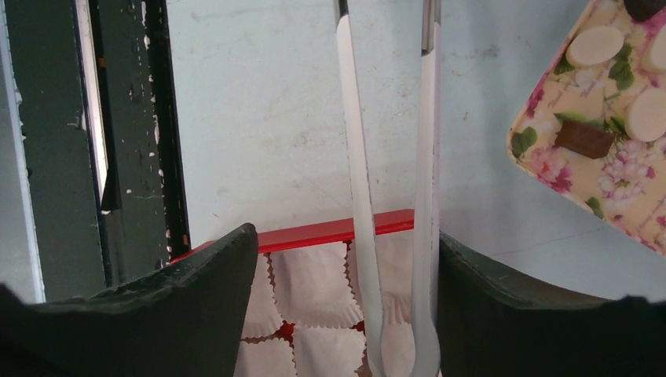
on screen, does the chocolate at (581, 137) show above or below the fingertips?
The chocolate at (581, 137) appears above the fingertips in the picture.
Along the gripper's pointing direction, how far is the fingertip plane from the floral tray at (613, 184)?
Approx. 96 mm.
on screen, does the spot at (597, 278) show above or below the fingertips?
The spot at (597, 278) appears below the fingertips in the 2D image.
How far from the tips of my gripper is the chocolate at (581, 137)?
231 mm away.
